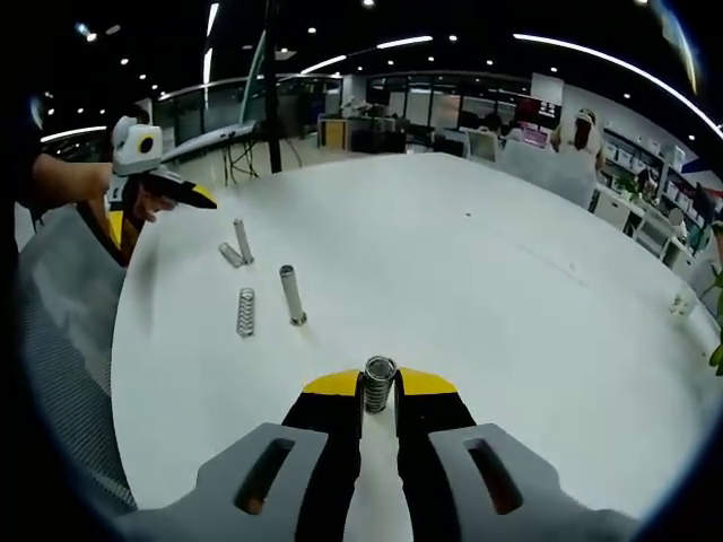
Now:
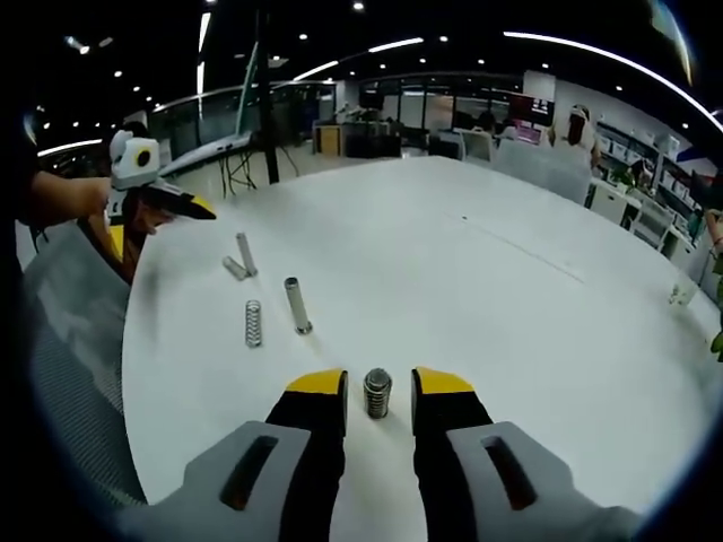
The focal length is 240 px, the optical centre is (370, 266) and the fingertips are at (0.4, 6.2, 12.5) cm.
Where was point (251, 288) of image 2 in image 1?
[246, 275]
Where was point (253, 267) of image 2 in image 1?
[249, 254]
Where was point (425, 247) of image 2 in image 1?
[428, 243]
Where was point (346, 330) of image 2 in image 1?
[342, 321]
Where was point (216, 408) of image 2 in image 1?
[206, 396]
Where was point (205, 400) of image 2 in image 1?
[194, 389]
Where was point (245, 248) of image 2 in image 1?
[242, 235]
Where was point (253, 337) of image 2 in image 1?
[246, 326]
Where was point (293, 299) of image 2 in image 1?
[288, 288]
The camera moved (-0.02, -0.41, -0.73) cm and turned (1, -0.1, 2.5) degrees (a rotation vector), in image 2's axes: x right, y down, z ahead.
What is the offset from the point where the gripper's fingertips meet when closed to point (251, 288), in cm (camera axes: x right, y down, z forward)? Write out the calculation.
Same point in image 1: (246, 275)
Lens distortion: small
Without the rotation = (246, 275) rotated by (-1, 0.1, -2.5) degrees = (247, 285)
Parallax in x = 247 - 251 = -4 px, too small to triangulate
Depth ≈ 26.2 cm
Right of the camera ≈ -14.4 cm
Down from the camera ≈ 2.6 cm
From the fingertips = (right, down, depth) - fingertips = (-14.4, 2.6, 26.2) - (0.4, 6.2, 12.5) = (-14.8, -3.6, 13.7) cm
Between the fingers? no
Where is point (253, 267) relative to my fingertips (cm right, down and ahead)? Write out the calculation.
Same point in image 1: (249, 254)
Lens distortion: small
Without the rotation = (249, 254) rotated by (-1, 0.1, -2.5) degrees = (249, 263)
Parallax in x = 249 - 253 = -4 px, too small to triangulate
Depth ≈ 28.0 cm
Right of the camera ≈ -14.9 cm
Down from the camera ≈ 0.1 cm
From the fingertips = (right, down, depth) - fingertips = (-14.9, 0.1, 28.0) - (0.4, 6.2, 12.5) = (-15.3, -6.1, 15.5) cm
Between the fingers? no
